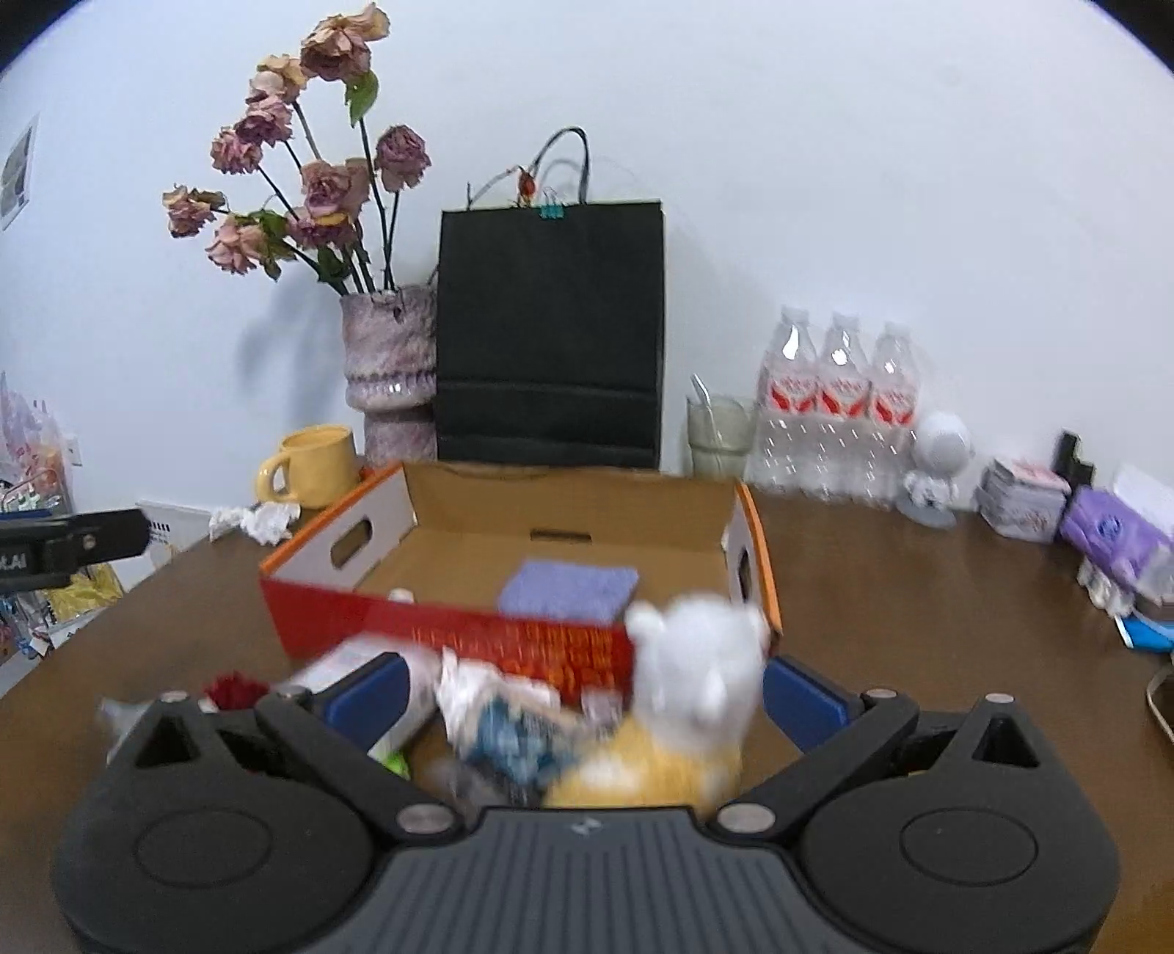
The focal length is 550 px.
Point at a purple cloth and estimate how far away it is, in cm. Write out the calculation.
Location: (548, 588)
Edges: (505, 586), (630, 597)
Apparent span = sqrt((630 - 505)**2 + (597 - 586)**2) = 125 px
Actual span ~ 9.7 cm
Depth = focal length * actual span / apparent span = 550 * 9.7 / 125 = 42.7 cm
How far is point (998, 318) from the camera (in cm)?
51.3
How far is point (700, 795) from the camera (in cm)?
21.1
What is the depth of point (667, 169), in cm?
54.7
